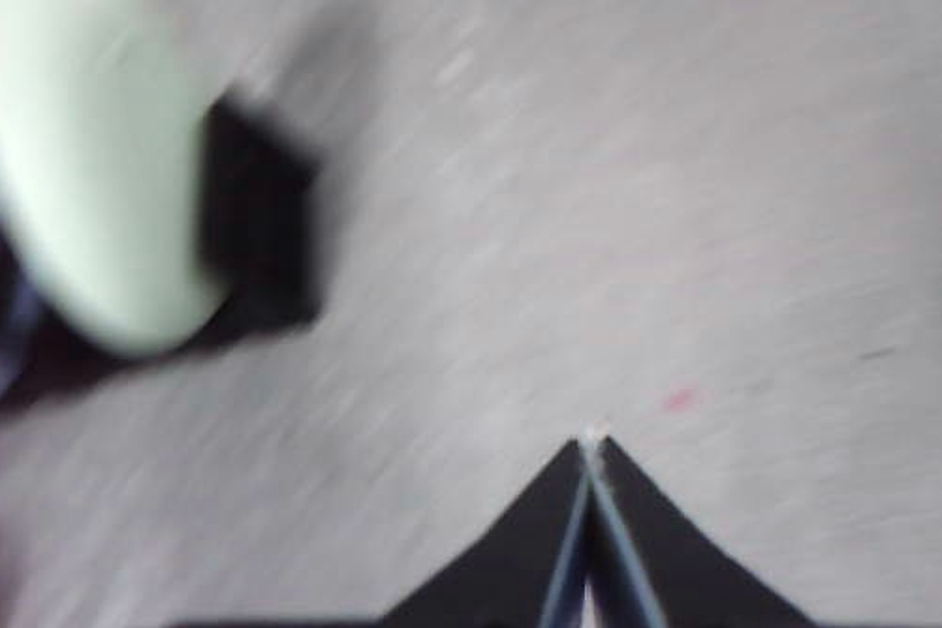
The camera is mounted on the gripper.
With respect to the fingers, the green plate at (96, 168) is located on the left.
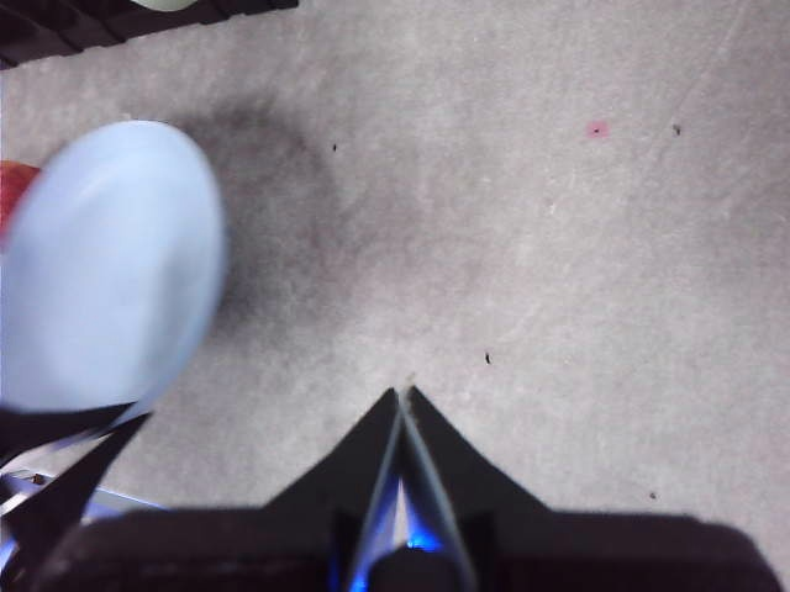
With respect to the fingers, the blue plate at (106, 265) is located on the left.
